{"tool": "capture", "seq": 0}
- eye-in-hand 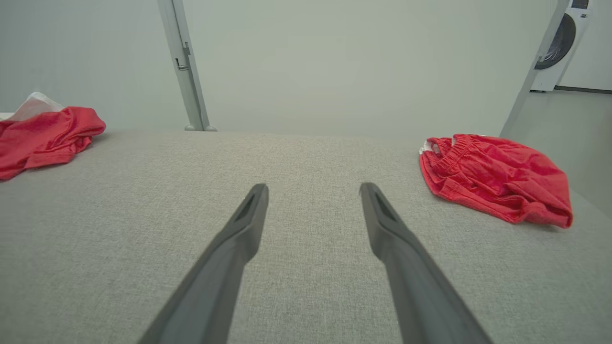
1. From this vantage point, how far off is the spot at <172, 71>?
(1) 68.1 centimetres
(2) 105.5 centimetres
1
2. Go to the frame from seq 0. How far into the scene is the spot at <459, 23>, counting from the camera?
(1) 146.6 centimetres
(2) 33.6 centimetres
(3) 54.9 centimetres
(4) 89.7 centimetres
3
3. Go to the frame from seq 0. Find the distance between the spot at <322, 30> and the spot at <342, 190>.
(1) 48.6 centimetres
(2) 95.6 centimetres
1
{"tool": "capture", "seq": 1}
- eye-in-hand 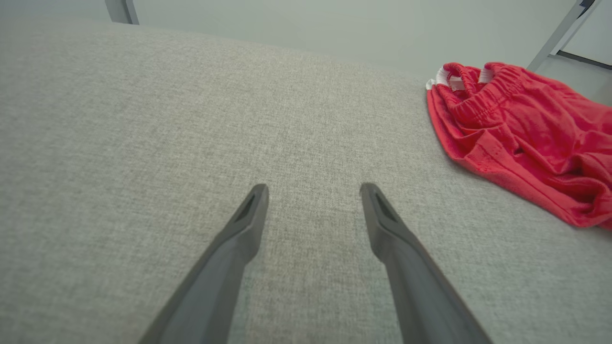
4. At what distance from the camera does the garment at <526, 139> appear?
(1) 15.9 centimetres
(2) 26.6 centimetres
1
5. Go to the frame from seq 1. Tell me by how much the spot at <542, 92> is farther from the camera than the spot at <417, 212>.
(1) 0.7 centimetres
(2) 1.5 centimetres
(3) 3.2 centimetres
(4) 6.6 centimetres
3
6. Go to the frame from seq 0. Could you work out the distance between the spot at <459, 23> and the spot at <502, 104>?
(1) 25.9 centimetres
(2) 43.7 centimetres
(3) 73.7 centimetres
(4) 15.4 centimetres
1
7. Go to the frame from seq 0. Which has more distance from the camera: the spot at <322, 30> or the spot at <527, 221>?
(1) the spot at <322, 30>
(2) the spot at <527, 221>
1
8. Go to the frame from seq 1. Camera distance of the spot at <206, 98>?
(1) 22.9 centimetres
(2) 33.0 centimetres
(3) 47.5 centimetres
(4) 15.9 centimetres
4
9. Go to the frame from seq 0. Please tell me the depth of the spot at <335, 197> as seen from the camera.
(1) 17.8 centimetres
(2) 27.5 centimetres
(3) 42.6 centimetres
2
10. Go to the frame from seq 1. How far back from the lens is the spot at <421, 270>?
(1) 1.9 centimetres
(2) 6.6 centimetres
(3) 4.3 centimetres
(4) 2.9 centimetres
2
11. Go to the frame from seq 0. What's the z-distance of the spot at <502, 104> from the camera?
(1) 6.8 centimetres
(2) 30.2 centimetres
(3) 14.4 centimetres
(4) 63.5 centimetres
4
